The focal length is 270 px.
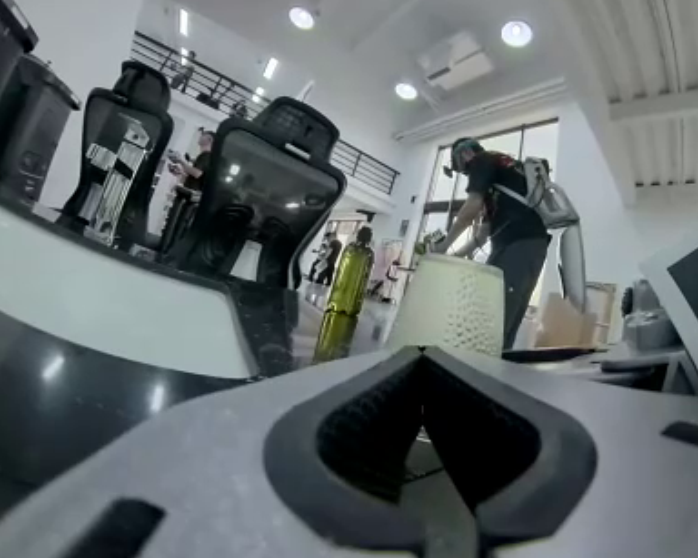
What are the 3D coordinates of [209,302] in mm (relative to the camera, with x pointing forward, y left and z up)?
(361, 180, -35)

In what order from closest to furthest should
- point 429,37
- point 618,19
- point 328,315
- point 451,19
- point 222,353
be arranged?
point 222,353, point 328,315, point 618,19, point 451,19, point 429,37

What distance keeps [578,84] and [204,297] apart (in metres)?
2.81

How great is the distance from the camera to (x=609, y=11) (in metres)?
0.76

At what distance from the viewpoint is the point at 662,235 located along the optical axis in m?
2.30

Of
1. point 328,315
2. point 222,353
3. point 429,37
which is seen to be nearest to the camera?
point 222,353

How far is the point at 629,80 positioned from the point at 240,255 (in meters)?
3.17

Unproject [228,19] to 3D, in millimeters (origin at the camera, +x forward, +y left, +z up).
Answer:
(3962, 2801, 4886)

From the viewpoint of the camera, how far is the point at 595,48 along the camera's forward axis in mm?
1097

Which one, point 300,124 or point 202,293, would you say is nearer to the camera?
point 202,293

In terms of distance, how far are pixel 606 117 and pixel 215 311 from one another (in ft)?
10.33

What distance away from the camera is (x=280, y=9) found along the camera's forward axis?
13.238 feet

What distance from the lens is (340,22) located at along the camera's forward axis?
4.20 metres

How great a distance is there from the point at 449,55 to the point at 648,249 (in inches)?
200.05

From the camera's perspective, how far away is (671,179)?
199.0cm

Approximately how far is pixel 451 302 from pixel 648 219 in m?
4.89

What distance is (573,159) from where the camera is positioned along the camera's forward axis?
3.47 meters

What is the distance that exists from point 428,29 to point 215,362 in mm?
6005

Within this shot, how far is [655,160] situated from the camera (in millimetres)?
1901

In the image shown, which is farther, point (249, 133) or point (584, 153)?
point (584, 153)

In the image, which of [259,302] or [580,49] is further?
[580,49]

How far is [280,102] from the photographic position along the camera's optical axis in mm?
849

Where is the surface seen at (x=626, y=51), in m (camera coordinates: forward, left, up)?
(0.950, -2.120, 1.717)
